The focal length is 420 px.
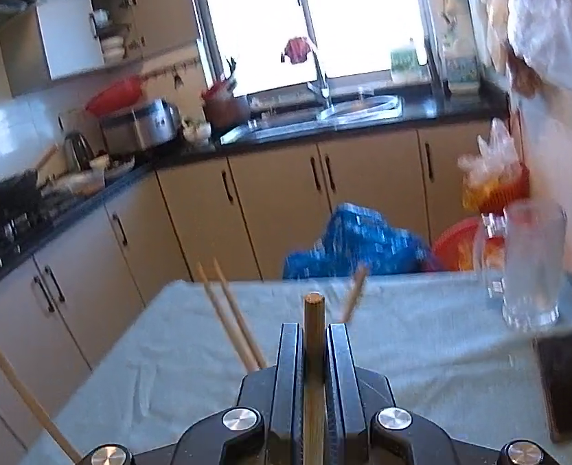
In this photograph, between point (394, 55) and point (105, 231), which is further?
point (394, 55)

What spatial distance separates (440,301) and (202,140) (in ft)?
4.836

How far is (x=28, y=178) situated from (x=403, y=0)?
70.43 inches

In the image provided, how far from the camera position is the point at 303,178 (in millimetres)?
1586

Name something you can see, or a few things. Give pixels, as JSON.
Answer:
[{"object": "clear glass mug", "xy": [530, 266]}]

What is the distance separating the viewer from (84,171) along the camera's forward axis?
1650 millimetres

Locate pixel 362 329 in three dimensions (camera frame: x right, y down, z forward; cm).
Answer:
(10.4, 13.4, 56.4)

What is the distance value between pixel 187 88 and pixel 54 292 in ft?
4.397

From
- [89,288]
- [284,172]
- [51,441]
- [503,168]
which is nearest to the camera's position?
[51,441]

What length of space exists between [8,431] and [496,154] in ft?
5.364

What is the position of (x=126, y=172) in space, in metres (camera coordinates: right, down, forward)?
(-0.640, -0.235, 1.589)

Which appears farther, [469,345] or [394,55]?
[394,55]

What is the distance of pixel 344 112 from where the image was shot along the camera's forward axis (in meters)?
1.681

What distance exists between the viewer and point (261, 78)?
2.100 m

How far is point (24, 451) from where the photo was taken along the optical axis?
3.095ft

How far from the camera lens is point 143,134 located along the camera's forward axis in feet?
5.490

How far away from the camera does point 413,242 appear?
875 mm

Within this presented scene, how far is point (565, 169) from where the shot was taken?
2.563 ft
